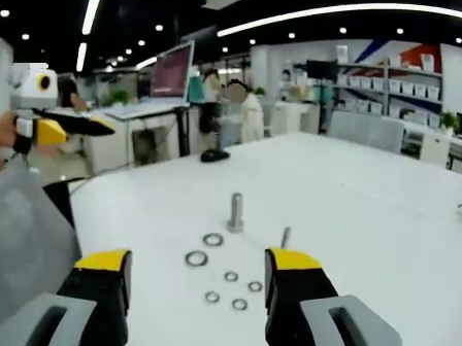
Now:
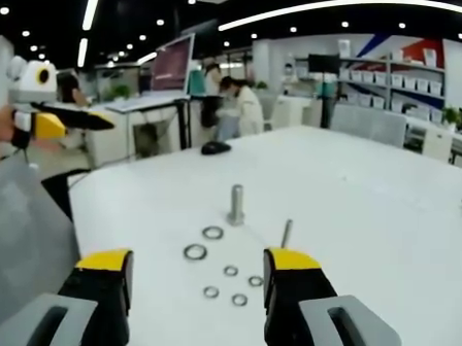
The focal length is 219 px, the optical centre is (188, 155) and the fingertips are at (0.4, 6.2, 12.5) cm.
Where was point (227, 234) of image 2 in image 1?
[227, 241]
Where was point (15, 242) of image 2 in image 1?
[17, 246]
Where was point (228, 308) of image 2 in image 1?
[228, 312]
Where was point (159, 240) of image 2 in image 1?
[160, 246]
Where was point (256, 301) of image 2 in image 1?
[256, 305]
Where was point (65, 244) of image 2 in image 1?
[67, 250]
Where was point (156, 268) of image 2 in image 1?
[157, 274]
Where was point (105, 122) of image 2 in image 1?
[105, 127]
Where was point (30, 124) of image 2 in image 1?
[32, 130]
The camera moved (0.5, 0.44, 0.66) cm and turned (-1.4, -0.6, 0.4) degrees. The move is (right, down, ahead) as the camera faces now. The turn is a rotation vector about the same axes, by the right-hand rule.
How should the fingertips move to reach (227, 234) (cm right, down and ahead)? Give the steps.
Match in image 1: (227, 241)
Lens distortion: small
With the camera's turn undone = (227, 241) rotated by (1.4, 0.6, -0.4) degrees = (230, 235)
Parallax in x = 230 − 227 = 3 px, too small to triangulate
Estimated depth ≈ 31.8 cm
Right of the camera ≈ 6.0 cm
Down from the camera ≈ 12.1 cm
From the fingertips = (right, down, depth) − fingertips = (6.0, 12.1, 31.8) − (0.4, 6.2, 12.5) = (5.6, 5.9, 19.3) cm
Between the fingers? no
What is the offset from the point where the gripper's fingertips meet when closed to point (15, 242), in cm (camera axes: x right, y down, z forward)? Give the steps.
Match in image 1: (17, 246)
Lens distortion: too large to triangulate
Estimated depth ≈ 19.9 cm
Right of the camera ≈ -22.0 cm
Down from the camera ≈ 11.1 cm
From the fingertips = (right, down, depth) − fingertips = (-22.0, 11.1, 19.9) − (0.4, 6.2, 12.5) = (-22.4, 4.9, 7.4) cm
Between the fingers? no
